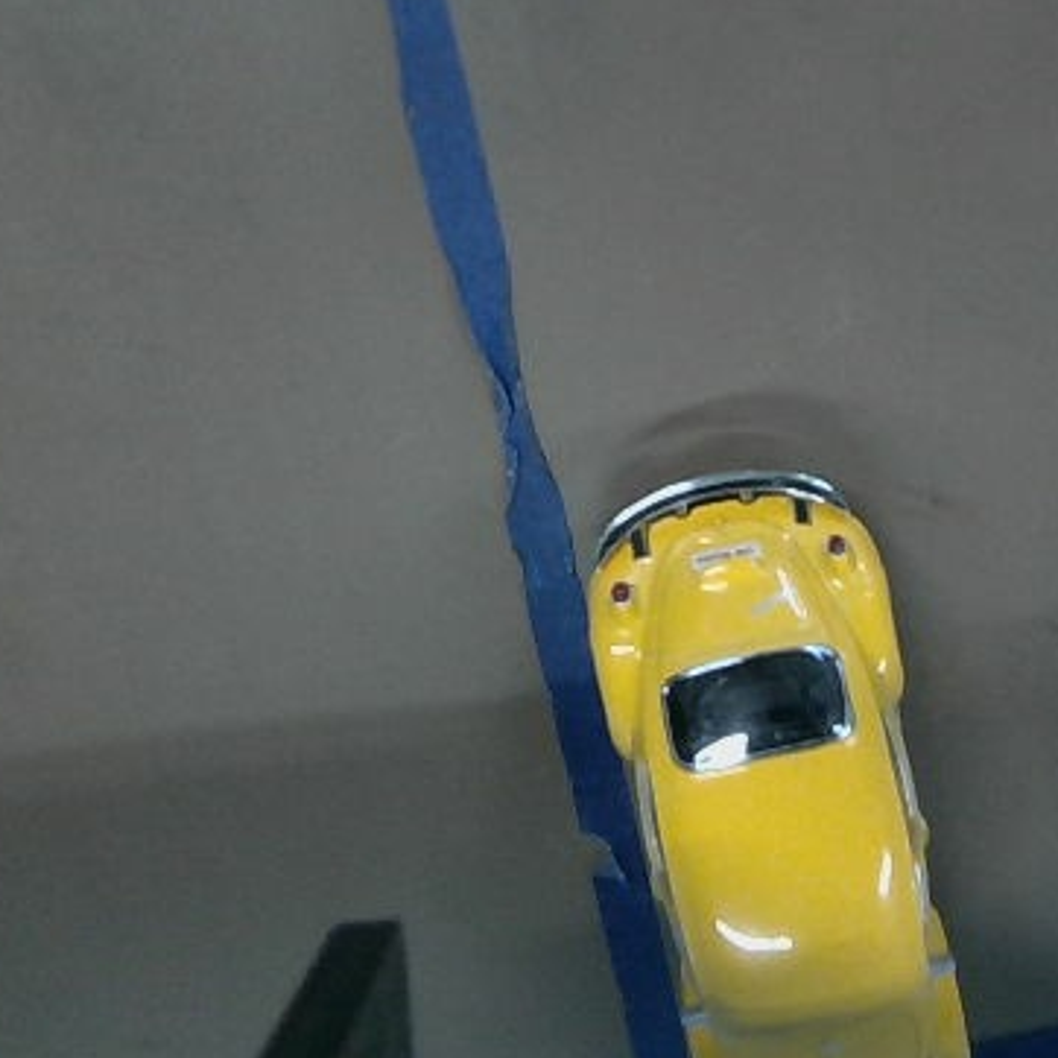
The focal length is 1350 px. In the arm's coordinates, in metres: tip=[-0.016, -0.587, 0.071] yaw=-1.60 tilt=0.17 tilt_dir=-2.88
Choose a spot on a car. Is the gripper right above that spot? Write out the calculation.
Car: pixel (740, 603)
Going straight down, the gripper lands at: (780, 790)
Gap right in the picture ≈ -0.005 m
Gap up in the picture ≈ 0.024 m
Picture right, in the arm's axes = (cos(yaw), sin(yaw)) = (cos(-1.60), sin(-1.60)) = (-0.029, -1.000)
Picture up, in the arm's axes = (-sin(yaw), cos(yaw)) = (1.000, -0.029)
Move = gap right * picture right + gap up * picture up = -0.005 * (-0.029, -1.000) + 0.024 * (1.000, -0.029) = (0.024, 0.004) m
Goal = tip + move = (-0.016, -0.587) + (0.024, 0.004) = (0.008, -0.583) m
Distance to move = sqrt(0.024^2 + 0.004^2) = 0.024 m
Lined up (within 0.02 m)? 0.024 >= 0.02, so no
